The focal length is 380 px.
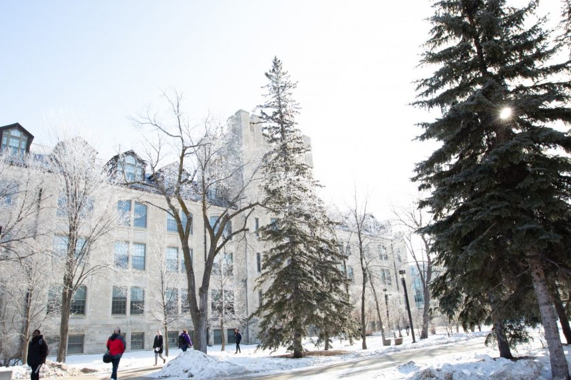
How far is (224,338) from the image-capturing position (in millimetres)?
30461

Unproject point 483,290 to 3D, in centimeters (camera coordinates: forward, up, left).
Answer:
(1000, -256, -494)

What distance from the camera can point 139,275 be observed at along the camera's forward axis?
32.7 metres

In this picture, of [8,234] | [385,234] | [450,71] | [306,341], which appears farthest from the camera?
[385,234]

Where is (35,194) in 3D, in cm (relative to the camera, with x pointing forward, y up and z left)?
(1865, -26, 1292)

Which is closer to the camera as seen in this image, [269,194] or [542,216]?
[542,216]

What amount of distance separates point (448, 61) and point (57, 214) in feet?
76.3

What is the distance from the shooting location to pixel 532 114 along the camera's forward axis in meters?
9.71

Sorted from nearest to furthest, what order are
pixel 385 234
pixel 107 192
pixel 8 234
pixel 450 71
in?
pixel 450 71 < pixel 8 234 < pixel 107 192 < pixel 385 234

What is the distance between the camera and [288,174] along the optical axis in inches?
880

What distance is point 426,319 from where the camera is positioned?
2986 cm

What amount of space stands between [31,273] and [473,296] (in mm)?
20861

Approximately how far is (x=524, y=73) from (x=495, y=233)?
4083mm

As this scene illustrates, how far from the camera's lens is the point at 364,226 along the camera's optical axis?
3227 centimetres

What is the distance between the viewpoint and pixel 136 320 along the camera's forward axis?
3143 cm

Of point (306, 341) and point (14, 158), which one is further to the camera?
point (306, 341)

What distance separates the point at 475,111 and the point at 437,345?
65.0 ft

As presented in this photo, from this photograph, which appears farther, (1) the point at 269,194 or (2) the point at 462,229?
(1) the point at 269,194

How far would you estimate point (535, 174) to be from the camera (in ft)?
28.6

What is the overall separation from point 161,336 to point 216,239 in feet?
21.9

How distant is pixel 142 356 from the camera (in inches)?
1030

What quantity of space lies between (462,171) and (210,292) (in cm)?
2926

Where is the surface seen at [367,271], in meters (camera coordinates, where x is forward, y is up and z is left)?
(37.95, -8.04, -7.93)
